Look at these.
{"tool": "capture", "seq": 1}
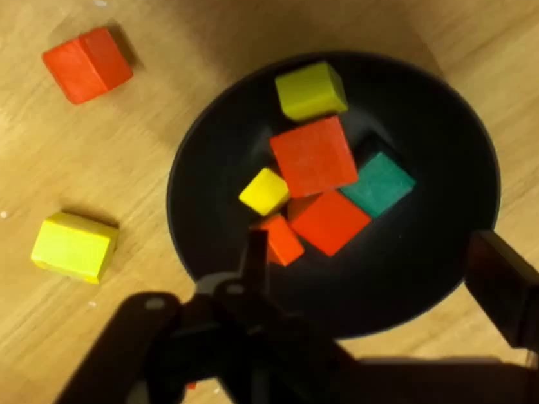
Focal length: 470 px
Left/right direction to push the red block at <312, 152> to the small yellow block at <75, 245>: left.
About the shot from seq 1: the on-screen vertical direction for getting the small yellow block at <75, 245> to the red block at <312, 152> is up
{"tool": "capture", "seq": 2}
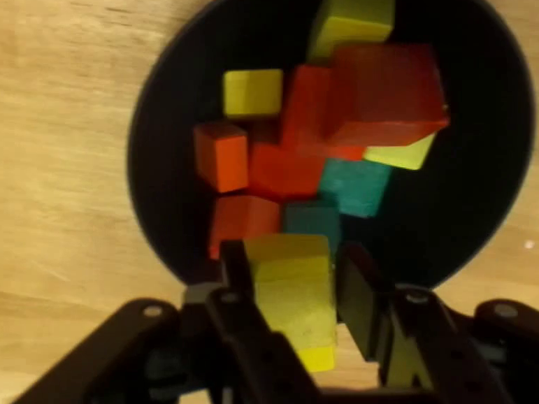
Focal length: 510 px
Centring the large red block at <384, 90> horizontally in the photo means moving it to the left.
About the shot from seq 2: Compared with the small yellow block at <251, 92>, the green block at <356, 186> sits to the right in the photo.
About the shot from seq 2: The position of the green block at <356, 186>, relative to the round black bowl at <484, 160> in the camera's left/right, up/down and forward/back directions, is 5 centimeters left, 1 centimeter down and 2 centimeters forward.
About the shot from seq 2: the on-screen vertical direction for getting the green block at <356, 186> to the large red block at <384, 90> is up
